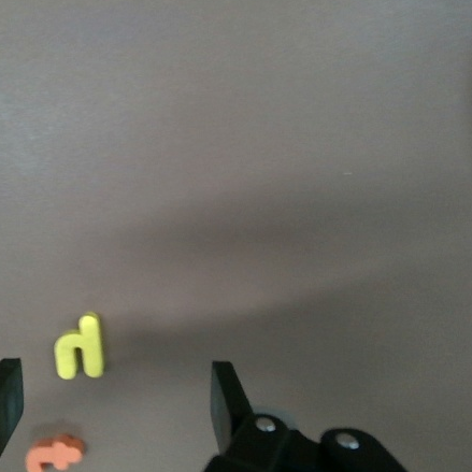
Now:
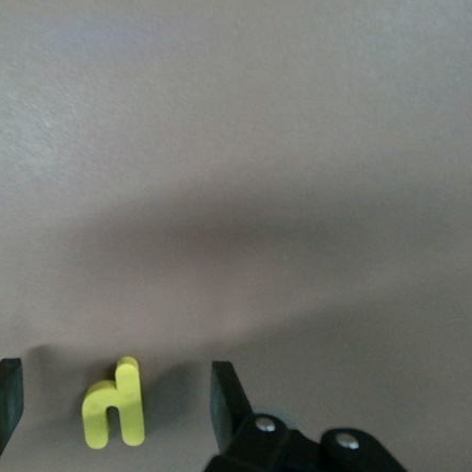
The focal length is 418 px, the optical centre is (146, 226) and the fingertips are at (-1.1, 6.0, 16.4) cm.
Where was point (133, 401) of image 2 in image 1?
[94, 343]
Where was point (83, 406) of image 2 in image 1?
[55, 347]
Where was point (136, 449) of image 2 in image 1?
[96, 380]
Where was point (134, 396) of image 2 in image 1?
[95, 340]
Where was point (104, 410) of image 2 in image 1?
[72, 350]
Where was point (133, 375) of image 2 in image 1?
[94, 325]
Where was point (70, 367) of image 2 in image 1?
[47, 317]
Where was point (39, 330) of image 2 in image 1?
[24, 290]
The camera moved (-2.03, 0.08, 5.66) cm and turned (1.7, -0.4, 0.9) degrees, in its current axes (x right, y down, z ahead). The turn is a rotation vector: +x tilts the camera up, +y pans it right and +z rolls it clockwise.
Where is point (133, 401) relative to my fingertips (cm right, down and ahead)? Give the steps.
In image 1: (94, 343)
Lens distortion: small
Without the rotation = (94, 343) rotated by (-1.7, 0.4, -0.9) degrees = (98, 357)
Shift in y = 357 - 401 = -44 px
Pixels from centre = 357 - 226 = 131 px
Depth = (focal length · move down - pixels from centre · move ahead) / shift = (418 · 0.08 - 131 · 5.66) / (-44) = (33.44 - 741.46) / (-44) = -708.02 / (-44) = 16.1 cm
Right of the camera = (x - centre x) · depth / focal length = (133 - 146) · 16.1 / 418 = -0.5 cm
Down from the camera = (y - centre y) · depth / focal length = (401 - 226) · 16.1 / 418 = 6.7 cm
From the fingertips = (right, down, depth) - fingertips = (-0.5, 6.7, 16.1) - (-1.1, 6.0, 16.4) = (0.6, 0.7, -0.3) cm
Would the fingertips close on that exact spot? yes
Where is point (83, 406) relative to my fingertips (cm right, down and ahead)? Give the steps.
In image 1: (55, 347)
Lens distortion: small
Without the rotation = (55, 347) rotated by (-1.7, 0.4, -0.9) degrees = (59, 362)
Shift in y = 362 - 406 = -44 px
Pixels from centre = 362 - 226 = 136 px
Depth = (focal length · move down - pixels from centre · move ahead) / shift = (418 · 0.08 - 136 · 5.66) / (-44) = (33.44 - 769.76) / (-44) = -736.32 / (-44) = 16.7 cm
Right of the camera = (x - centre x) · depth / focal length = (83 - 146) · 16.7 / 418 = -2.5 cm
Down from the camera = (y - centre y) · depth / focal length = (406 - 226) · 16.7 / 418 = 7.2 cm
From the fingertips = (right, down, depth) - fingertips = (-2.5, 7.2, 16.7) - (-1.1, 6.0, 16.4) = (-1.4, 1.2, 0.3) cm
Would the fingertips close on that exact spot? maybe
